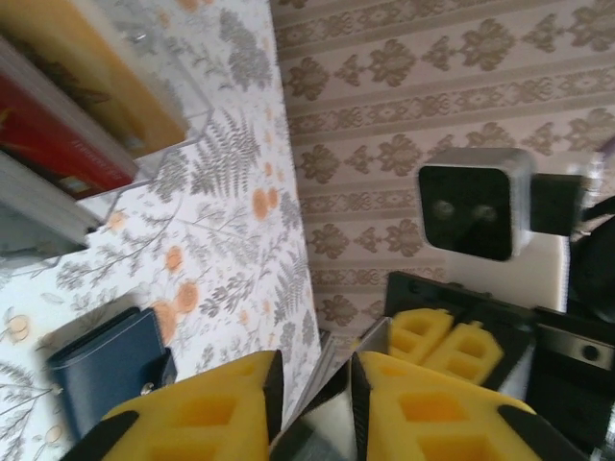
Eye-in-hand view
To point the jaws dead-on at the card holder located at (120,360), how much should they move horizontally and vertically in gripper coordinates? 0.126 metres to the left / 0.109 metres down.
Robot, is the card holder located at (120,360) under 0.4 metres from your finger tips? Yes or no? Yes.
